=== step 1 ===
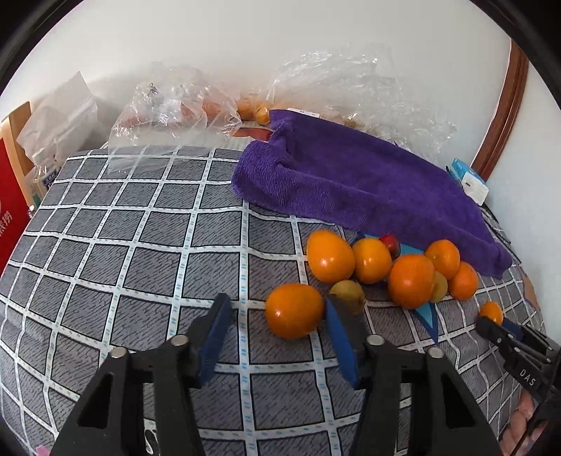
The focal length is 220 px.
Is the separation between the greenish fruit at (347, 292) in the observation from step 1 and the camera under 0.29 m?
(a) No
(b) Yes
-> (b) Yes
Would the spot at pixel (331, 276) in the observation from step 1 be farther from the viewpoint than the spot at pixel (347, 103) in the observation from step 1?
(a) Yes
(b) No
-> (b) No
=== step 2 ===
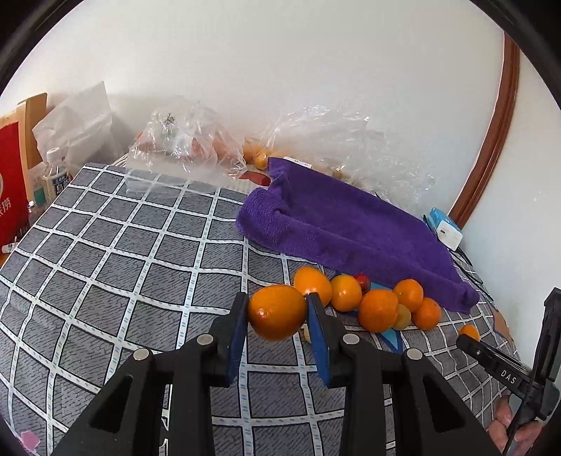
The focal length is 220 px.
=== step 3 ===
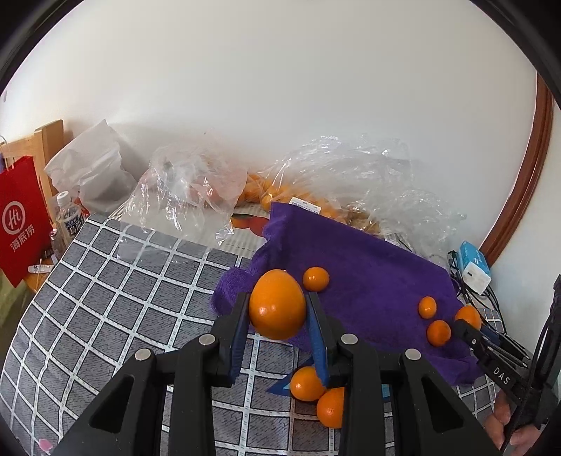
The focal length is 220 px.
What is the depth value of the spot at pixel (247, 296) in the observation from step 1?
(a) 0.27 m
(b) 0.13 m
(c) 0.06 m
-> (b) 0.13 m
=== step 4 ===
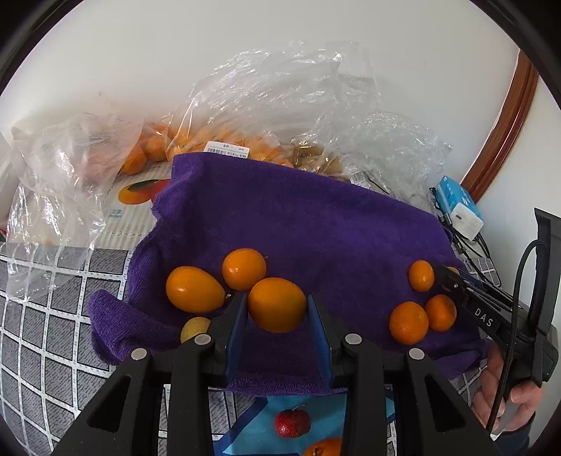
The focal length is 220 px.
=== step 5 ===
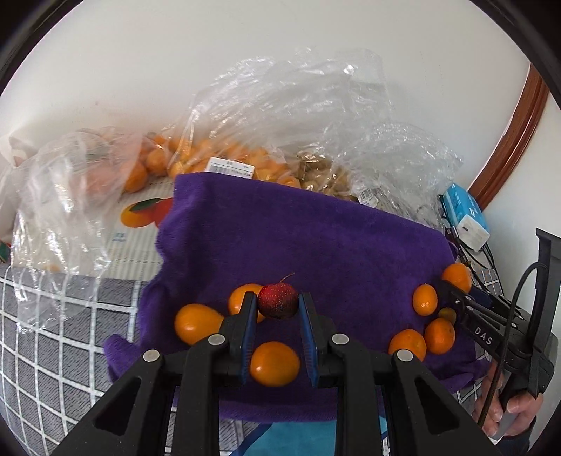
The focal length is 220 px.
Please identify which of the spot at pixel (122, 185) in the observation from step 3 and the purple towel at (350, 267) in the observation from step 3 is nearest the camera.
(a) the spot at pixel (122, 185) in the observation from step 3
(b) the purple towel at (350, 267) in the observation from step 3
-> (b) the purple towel at (350, 267) in the observation from step 3
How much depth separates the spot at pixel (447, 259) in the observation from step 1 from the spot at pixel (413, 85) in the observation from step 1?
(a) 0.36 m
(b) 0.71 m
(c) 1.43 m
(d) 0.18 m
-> (d) 0.18 m
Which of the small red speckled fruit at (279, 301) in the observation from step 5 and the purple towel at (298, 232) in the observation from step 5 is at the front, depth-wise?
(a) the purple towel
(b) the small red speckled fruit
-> (b) the small red speckled fruit
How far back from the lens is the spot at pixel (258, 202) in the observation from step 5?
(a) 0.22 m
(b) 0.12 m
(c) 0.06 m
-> (a) 0.22 m
